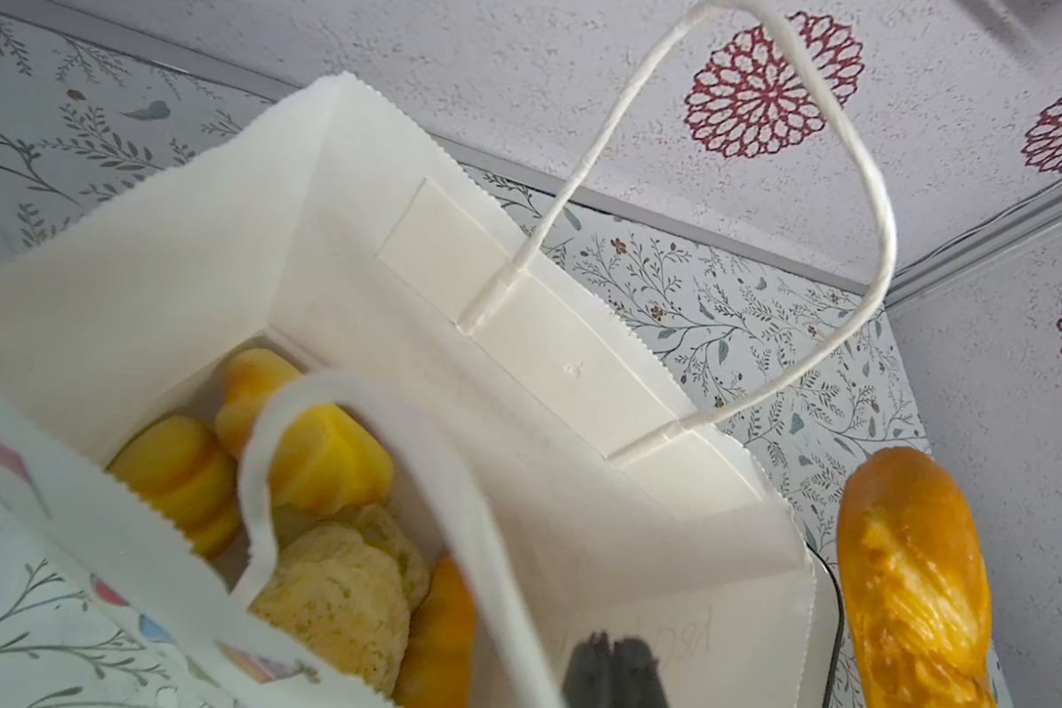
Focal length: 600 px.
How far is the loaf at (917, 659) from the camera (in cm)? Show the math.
Physical span ≈ 4.4 cm
Endpoints: (860, 672), (989, 644)
Span in pixels = √((989 - 860)² + (672 - 644)²) = 132 px
Depth = focal length · physical span / span in pixels = 600 · 4.4 / 132 = 20.0 cm
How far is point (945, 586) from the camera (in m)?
0.199
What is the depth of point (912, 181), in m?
0.726
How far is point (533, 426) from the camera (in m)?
0.242
